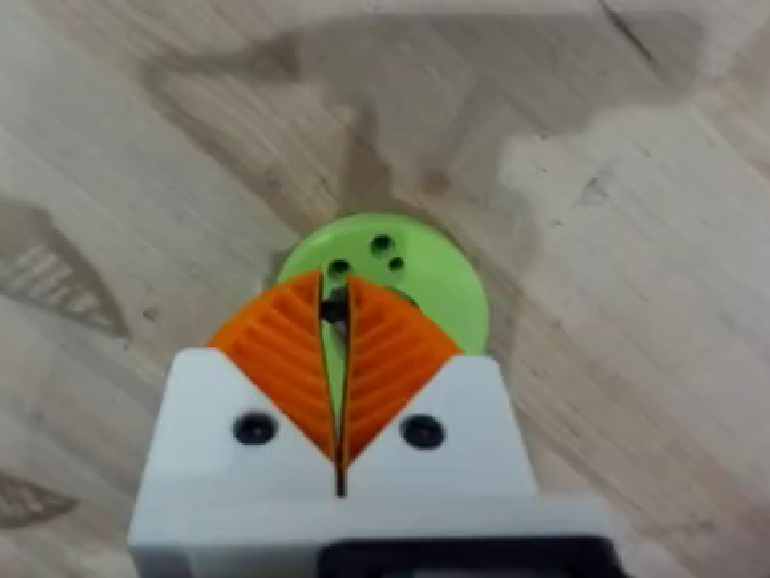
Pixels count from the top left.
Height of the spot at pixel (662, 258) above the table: 0.000 metres
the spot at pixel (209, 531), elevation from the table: 0.166 metres
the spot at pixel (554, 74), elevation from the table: 0.000 metres
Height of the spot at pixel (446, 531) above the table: 0.167 metres
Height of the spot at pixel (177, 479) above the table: 0.154 metres
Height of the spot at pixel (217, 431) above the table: 0.141 metres
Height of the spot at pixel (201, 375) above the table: 0.125 metres
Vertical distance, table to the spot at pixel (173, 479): 0.154 metres
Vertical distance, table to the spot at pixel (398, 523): 0.166 metres
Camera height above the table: 0.236 metres
